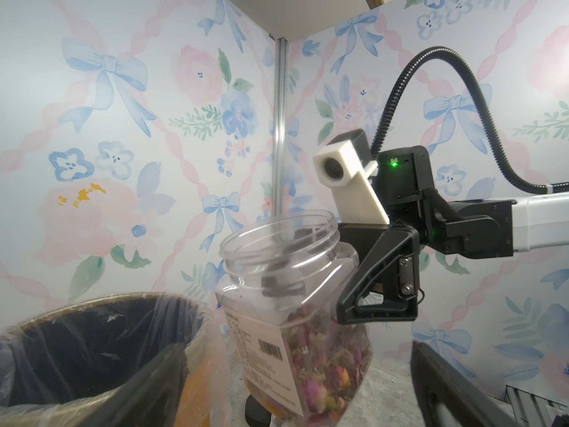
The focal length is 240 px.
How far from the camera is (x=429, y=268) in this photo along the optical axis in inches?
25.27

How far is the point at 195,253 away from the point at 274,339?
610 millimetres

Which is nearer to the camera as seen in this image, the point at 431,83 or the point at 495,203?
the point at 495,203

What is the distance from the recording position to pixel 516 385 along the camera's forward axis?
538 millimetres

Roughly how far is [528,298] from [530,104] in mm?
415

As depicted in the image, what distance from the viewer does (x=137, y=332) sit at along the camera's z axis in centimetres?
38.8

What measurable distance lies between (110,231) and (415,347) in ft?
2.00

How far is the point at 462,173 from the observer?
0.58 meters

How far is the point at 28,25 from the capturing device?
434 mm

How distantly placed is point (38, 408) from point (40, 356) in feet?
0.56

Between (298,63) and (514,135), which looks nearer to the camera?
(514,135)

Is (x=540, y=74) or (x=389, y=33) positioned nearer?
(x=540, y=74)

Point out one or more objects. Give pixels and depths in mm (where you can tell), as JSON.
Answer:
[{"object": "label", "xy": [258, 347]}, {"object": "tea", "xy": [325, 355], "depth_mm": 151}]

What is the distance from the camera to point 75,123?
1.587 feet

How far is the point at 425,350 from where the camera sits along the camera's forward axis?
0.08 m

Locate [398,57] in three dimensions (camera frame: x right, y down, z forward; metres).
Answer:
(0.327, -0.414, 0.665)

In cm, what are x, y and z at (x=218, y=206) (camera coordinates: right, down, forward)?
(-20.1, -1.9, 74.6)

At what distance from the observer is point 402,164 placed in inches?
9.95
